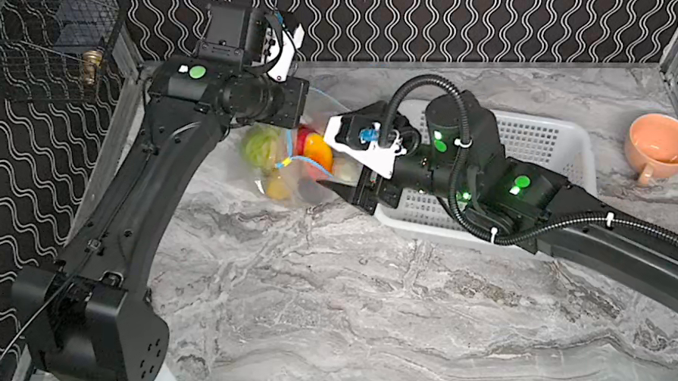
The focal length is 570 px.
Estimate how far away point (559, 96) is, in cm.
117.7
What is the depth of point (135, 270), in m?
0.462
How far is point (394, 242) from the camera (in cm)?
96.9
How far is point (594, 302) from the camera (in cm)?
90.2
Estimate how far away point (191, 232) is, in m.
0.980
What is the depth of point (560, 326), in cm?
88.1
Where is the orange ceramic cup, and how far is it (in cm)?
(656, 145), 106.5 cm
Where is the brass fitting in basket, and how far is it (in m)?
(91, 58), 0.829 m
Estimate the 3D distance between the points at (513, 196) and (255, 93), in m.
0.310
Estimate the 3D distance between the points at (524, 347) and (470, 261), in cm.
15.4
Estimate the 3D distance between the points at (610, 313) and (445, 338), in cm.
26.6
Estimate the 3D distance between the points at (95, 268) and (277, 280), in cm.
50.8
